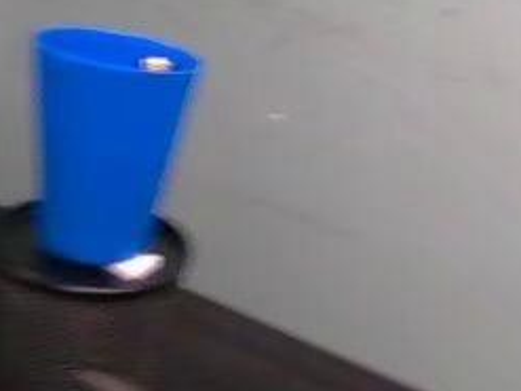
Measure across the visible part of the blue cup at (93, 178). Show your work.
Physical size ≈ 9.6 cm
Endpoints: (78, 260), (120, 31)
Size in the image = √((120 − 78)² + (260 − 31)²) = 233 px
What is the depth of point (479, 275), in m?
0.77
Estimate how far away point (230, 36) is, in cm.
80.6
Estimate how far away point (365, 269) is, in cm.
81.5
